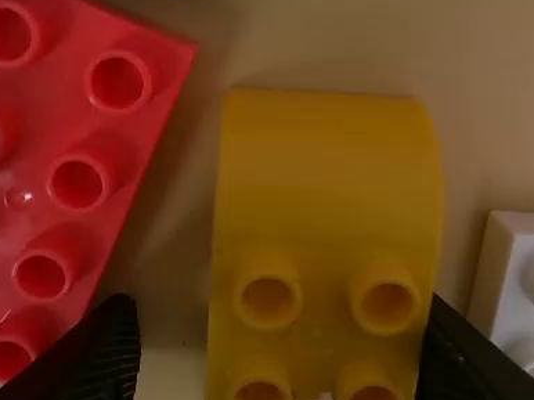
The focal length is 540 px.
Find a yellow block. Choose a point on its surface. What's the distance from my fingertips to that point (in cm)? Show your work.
Where the fingertips would meet: pixel (270, 320), depth ≈ 9.5 cm
Yellow block: pixel (331, 205), depth ≈ 7.4 cm
Ahead = object depth - fingertip depth = 7.4 - 9.5 = -2.1 cm
Right of the fingertips ≈ 0.8 cm
Down from the fingertips ≈ -2.3 cm
Distance = √(ahead² + right² + down²) = √((-2.1)² + 0.8² + (-2.3)²) = 3.2 cm
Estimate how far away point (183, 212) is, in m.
0.096
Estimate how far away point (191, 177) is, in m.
0.094
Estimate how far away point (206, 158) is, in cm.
9.3
